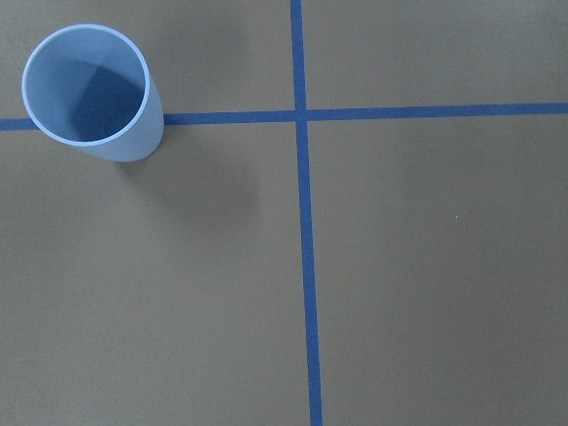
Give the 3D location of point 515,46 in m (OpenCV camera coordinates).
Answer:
(0.208, -0.150, 0.414)

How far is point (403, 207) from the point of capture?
39.5cm

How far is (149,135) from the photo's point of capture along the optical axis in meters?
0.33

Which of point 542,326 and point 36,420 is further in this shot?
point 542,326

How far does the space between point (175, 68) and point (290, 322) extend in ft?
0.79

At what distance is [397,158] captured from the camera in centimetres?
39.8

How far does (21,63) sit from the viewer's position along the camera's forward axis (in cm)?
38.7

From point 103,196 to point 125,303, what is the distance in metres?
0.09

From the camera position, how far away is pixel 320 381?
377mm

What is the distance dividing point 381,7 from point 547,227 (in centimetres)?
24.3

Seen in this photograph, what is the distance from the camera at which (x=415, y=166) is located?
15.70 inches

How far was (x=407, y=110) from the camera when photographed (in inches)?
15.86

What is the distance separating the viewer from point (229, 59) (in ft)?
1.30

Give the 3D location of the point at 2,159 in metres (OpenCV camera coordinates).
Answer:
(-0.238, -0.045, 0.379)

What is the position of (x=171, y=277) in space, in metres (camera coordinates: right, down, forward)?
(-0.094, 0.054, 0.378)

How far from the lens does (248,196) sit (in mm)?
388

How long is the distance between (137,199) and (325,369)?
0.698 ft

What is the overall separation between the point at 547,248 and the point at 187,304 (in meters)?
0.31

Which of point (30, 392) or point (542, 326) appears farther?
point (542, 326)

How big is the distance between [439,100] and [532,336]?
219mm

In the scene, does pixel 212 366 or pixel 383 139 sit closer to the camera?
pixel 212 366
